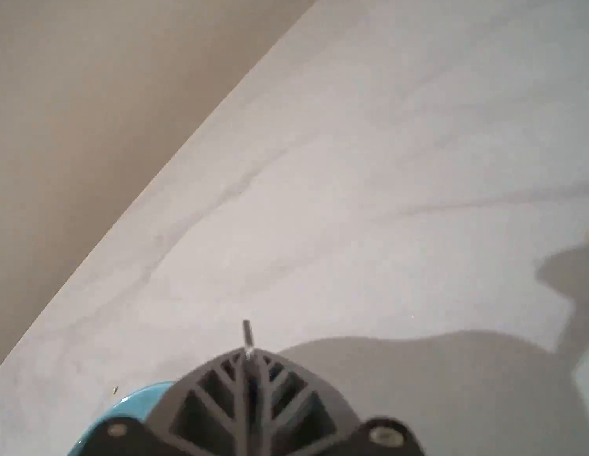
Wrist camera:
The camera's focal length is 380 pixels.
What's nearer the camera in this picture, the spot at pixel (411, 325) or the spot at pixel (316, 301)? The spot at pixel (411, 325) is closest.
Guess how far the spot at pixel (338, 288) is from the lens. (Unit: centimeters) Maybe 22.5 cm.
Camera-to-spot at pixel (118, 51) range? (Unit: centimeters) Looks like 75.1 cm.
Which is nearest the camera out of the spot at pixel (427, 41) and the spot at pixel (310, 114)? I'd say the spot at pixel (427, 41).
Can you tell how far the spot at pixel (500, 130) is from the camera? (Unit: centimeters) Depth: 22.3 cm.
